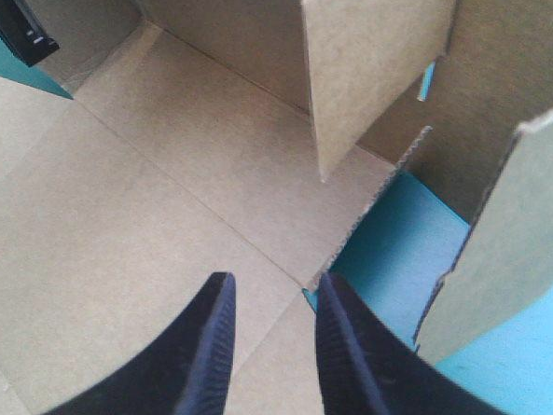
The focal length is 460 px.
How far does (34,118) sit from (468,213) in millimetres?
361

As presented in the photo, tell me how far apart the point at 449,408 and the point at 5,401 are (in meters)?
0.349

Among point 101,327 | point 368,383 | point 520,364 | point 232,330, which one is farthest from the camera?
point 101,327

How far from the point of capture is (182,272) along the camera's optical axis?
0.318m

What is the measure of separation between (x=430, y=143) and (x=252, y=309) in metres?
0.150

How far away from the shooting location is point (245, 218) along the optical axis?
12.41 inches

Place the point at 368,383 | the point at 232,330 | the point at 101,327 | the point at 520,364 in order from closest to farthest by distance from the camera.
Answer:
1. the point at 368,383
2. the point at 232,330
3. the point at 520,364
4. the point at 101,327

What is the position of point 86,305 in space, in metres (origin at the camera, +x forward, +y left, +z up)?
(0.330, 0.134, -0.069)

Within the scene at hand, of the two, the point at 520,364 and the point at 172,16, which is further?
the point at 172,16

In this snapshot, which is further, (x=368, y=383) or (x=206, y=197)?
(x=206, y=197)

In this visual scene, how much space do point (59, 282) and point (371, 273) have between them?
226mm

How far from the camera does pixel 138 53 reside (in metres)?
0.392

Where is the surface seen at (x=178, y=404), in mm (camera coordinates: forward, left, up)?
(65, 14, -27)

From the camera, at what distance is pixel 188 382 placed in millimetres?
72

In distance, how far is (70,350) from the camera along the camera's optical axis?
322mm

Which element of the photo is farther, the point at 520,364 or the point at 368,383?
the point at 520,364

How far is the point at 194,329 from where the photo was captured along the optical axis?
9.0 cm

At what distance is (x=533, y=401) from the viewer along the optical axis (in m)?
0.242

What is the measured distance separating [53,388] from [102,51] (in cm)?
26.8

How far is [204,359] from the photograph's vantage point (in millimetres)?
80

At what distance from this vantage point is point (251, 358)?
288 mm

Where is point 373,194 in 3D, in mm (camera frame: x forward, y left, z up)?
(285, -60, 8)

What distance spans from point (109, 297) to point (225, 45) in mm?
199
